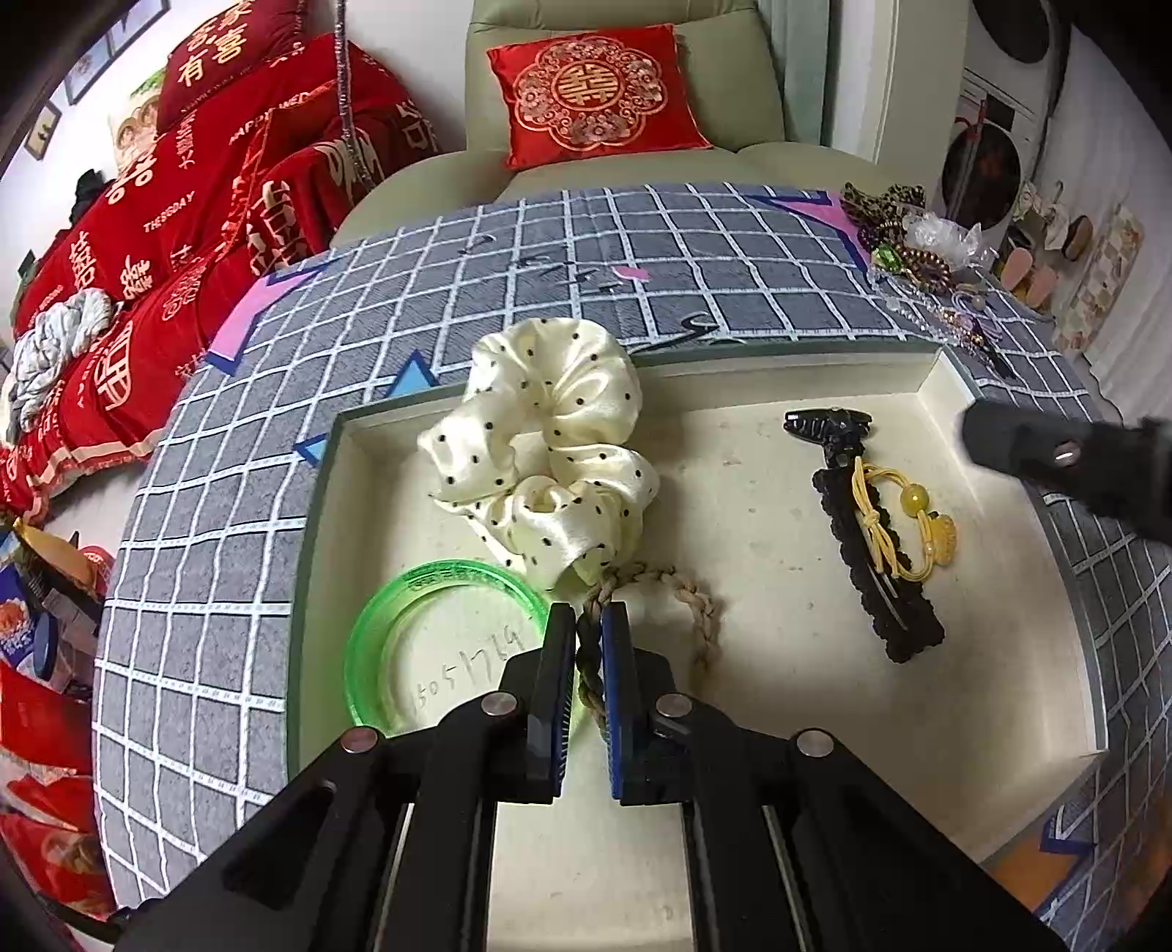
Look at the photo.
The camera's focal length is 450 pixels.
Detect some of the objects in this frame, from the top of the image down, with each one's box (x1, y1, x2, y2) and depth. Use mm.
1. white polka dot scrunchie: [418, 319, 659, 590]; 138 mm
2. white shallow box: [288, 343, 1105, 950]; 177 mm
3. yellow beaded bracelet: [851, 457, 958, 582]; 138 mm
4. green bangle: [344, 559, 549, 736]; 143 mm

